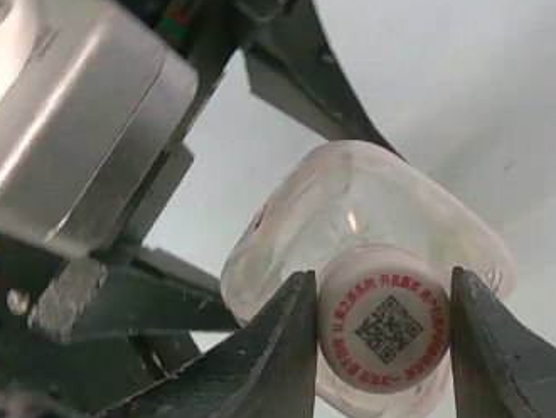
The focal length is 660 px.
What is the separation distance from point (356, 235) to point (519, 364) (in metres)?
0.110

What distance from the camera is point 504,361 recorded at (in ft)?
0.289

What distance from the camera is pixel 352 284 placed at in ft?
0.441

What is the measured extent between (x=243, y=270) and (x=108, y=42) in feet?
0.336

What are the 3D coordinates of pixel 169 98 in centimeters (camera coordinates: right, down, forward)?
(-2.0, -2.0, 12.7)

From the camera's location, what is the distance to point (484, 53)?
18.28 inches

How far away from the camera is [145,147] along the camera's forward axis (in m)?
0.128

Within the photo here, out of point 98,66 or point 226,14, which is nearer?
point 98,66

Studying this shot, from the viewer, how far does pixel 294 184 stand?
0.664 feet

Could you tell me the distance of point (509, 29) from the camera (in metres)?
0.466

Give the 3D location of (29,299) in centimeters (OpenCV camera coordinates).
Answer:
(-16.4, 6.1, 47.6)

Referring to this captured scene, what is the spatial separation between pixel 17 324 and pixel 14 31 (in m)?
0.397

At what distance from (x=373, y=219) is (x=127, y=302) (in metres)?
0.073

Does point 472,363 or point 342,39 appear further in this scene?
point 342,39

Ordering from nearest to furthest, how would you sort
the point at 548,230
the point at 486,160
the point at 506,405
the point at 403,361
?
the point at 506,405 → the point at 403,361 → the point at 548,230 → the point at 486,160

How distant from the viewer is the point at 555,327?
383 mm

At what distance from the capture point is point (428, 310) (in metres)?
0.134

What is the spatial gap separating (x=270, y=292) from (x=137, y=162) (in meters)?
0.085

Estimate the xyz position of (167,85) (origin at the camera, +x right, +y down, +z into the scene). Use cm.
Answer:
(-2.0, -2.3, 12.6)

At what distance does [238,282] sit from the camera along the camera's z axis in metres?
0.205

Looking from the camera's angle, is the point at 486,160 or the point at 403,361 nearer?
the point at 403,361

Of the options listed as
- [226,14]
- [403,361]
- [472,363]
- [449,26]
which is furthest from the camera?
[449,26]

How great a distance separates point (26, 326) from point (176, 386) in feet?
1.371
